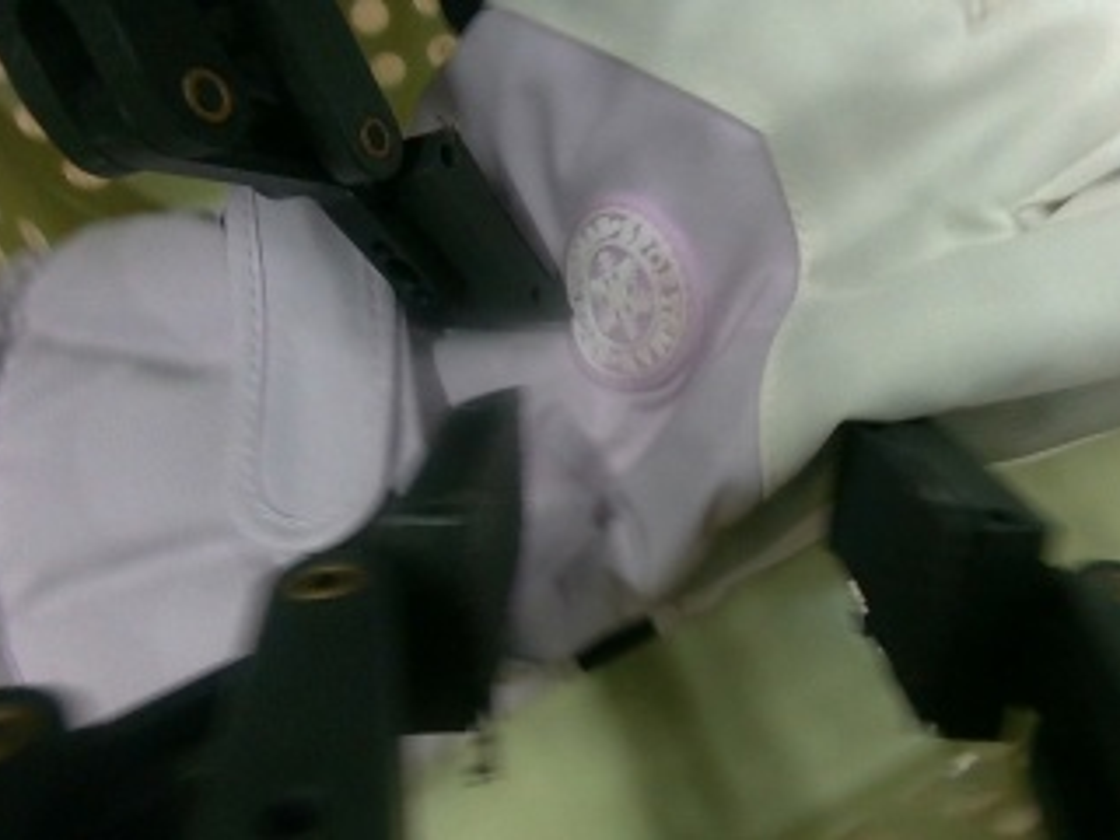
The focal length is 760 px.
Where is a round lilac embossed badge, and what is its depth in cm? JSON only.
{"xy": [635, 302], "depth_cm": 10.2}
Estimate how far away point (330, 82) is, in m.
0.09
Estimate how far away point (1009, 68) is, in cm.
9.6
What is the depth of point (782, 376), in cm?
8.6
